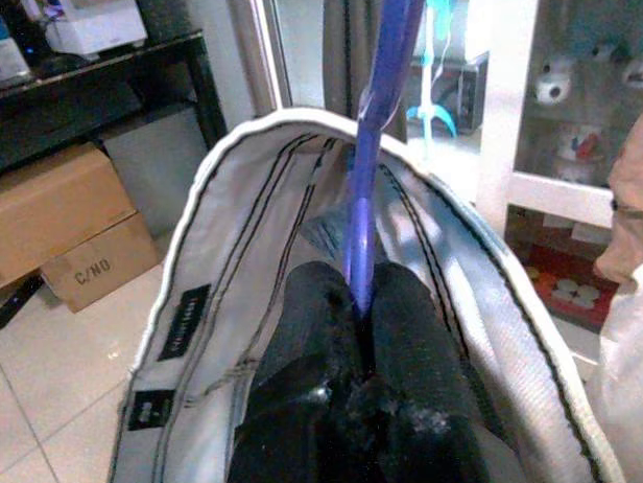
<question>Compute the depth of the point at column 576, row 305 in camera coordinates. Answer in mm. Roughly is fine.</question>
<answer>868 millimetres</answer>
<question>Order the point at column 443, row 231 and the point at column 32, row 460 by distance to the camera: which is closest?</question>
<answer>the point at column 443, row 231</answer>
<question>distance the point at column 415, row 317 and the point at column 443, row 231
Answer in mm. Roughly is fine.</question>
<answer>37 millimetres</answer>
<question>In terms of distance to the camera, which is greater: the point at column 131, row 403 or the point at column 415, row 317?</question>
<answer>the point at column 131, row 403</answer>
